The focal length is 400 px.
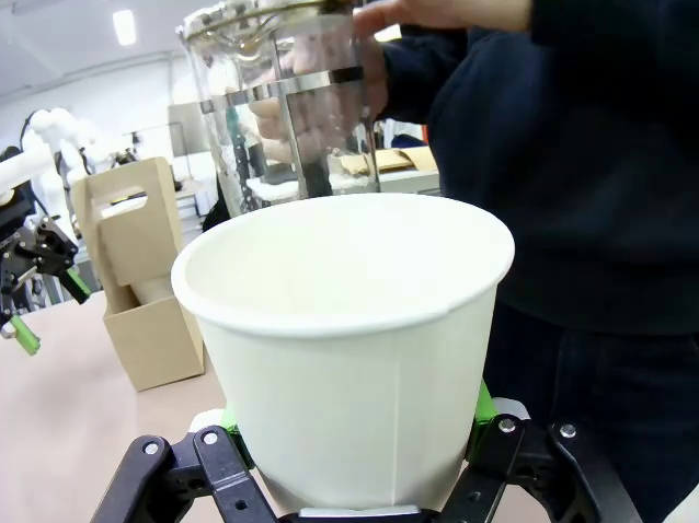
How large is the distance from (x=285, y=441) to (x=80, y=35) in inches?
192.77

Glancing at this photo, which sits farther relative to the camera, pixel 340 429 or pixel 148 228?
pixel 148 228

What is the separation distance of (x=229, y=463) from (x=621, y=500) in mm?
90

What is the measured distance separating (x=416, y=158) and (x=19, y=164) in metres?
1.593

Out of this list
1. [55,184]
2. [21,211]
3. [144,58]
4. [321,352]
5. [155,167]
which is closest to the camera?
[321,352]

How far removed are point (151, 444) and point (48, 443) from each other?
1.121 feet

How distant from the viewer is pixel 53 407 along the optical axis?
34.0 centimetres

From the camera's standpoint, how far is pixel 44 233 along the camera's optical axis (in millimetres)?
340

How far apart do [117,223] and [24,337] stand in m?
0.172

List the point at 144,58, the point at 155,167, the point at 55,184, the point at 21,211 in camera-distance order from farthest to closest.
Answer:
the point at 144,58
the point at 55,184
the point at 155,167
the point at 21,211

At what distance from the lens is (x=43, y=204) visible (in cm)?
159.9

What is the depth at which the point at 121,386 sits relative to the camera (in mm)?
380

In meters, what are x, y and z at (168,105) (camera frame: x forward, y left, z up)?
(5.379, 2.770, 2.403)

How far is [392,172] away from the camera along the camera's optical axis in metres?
1.685

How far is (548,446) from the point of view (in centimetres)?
8.7

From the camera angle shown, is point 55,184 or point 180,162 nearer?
point 55,184

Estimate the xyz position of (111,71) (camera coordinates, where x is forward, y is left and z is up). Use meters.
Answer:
(4.816, 3.598, 2.899)

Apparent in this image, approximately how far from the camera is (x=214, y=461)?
0.278 ft

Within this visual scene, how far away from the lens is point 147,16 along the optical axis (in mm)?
3302

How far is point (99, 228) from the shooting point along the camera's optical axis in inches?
15.28

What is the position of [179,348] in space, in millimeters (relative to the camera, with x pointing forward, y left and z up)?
(378, 175, -88)

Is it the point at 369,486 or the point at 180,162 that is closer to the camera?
the point at 369,486

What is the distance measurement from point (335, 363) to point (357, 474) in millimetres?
33
